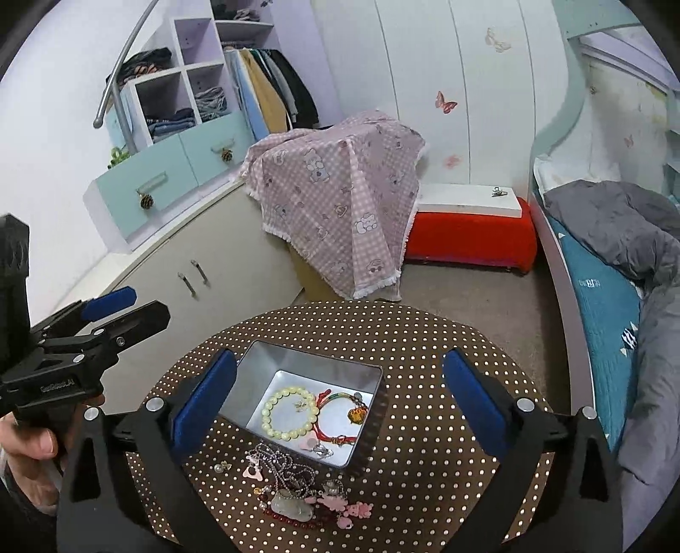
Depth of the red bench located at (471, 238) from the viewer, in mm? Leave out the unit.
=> 1203
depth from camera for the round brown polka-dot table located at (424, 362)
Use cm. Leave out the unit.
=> 27.2
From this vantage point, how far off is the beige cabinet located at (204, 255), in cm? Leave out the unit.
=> 85.6
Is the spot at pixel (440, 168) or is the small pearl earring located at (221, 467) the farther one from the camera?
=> spot at pixel (440, 168)
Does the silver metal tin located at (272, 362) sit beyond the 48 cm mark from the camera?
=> nope
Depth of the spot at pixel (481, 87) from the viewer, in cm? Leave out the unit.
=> 95.1
